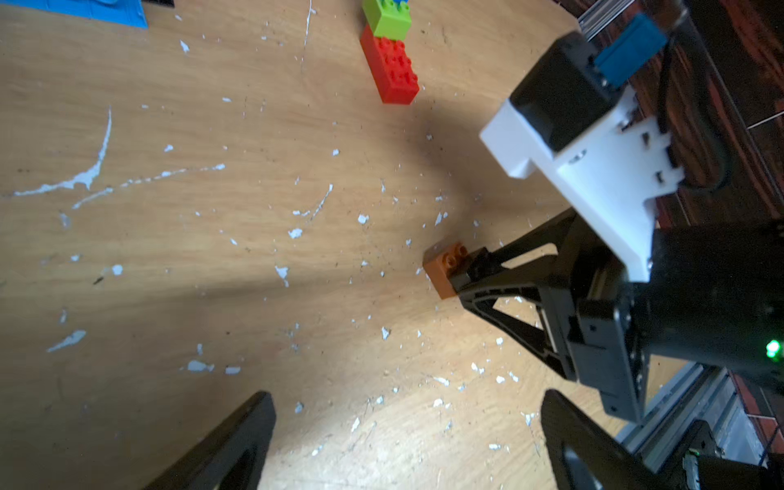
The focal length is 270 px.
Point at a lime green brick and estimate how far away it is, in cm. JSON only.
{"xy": [396, 26], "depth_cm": 23.9}
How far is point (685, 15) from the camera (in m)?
0.093
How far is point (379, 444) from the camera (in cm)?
17.0
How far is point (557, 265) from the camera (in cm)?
13.4
